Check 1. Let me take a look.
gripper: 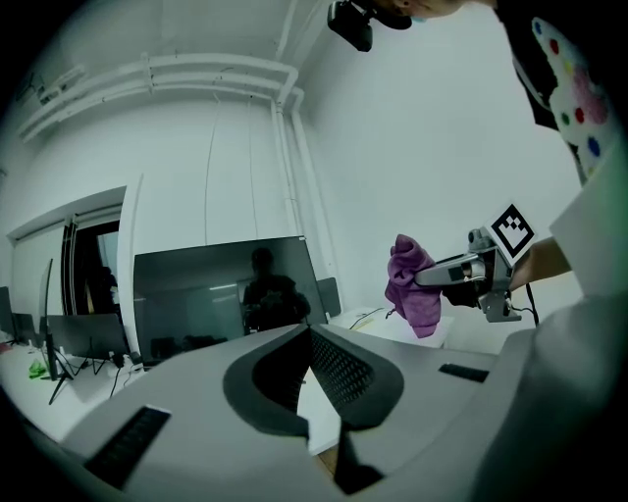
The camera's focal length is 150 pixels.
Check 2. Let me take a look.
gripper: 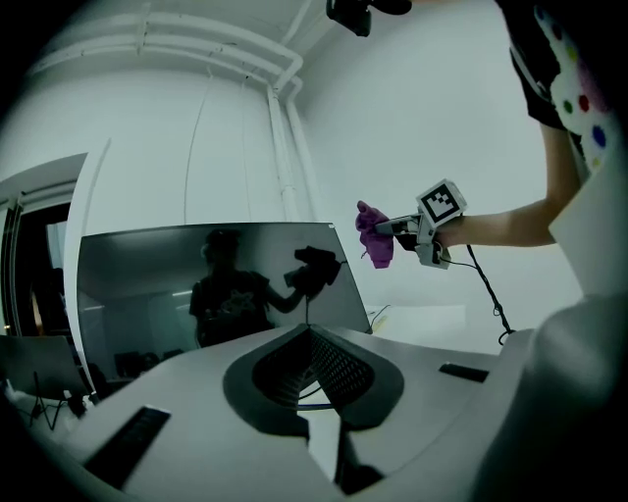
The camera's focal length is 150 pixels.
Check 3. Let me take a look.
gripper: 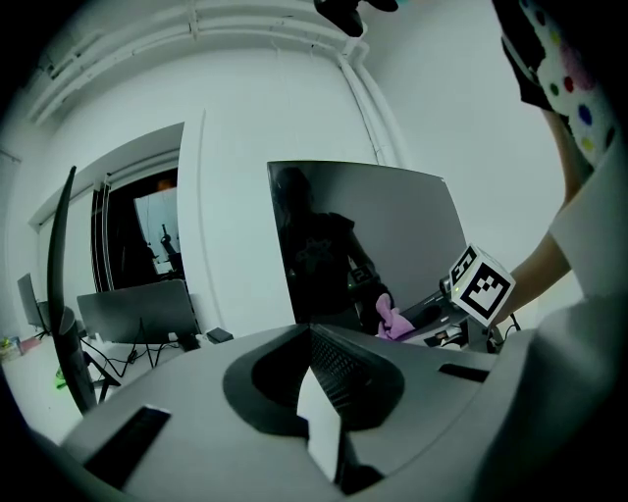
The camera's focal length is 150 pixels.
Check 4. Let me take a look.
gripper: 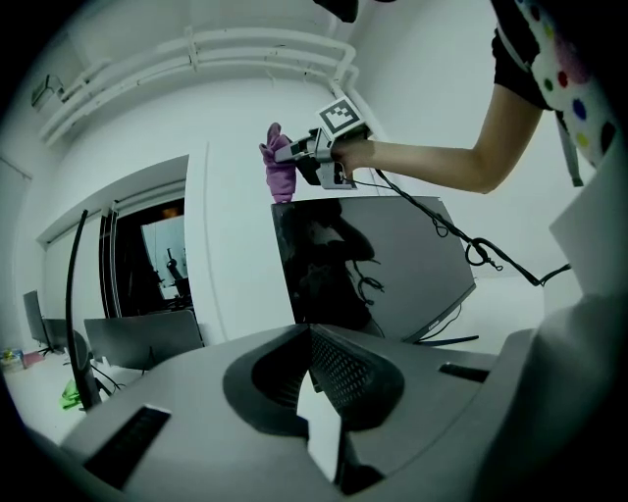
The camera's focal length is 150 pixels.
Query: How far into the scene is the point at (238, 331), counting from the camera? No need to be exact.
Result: roughly 55 centimetres
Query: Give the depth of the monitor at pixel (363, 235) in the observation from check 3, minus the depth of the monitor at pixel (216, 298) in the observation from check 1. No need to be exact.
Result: -11 centimetres
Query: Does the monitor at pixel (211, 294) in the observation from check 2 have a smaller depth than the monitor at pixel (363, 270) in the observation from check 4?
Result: yes
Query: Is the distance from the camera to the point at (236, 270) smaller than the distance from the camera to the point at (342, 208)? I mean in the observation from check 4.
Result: no
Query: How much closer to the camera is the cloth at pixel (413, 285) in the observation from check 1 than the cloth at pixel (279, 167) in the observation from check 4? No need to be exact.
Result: 9 centimetres
